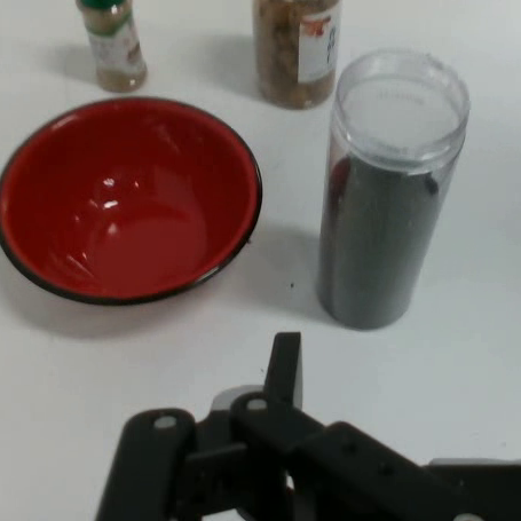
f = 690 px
From the viewpoint of the camera, is the tall jar to the right or left of the red bowl near 125,199?
Right

The tall jar is fixed in place. Closer to the camera or farther from it: which way does the red bowl near 125,199 have to go to reach it?
Closer

Check this for me: is the tall jar wider than 3 centimeters? Answer yes or no.
Yes

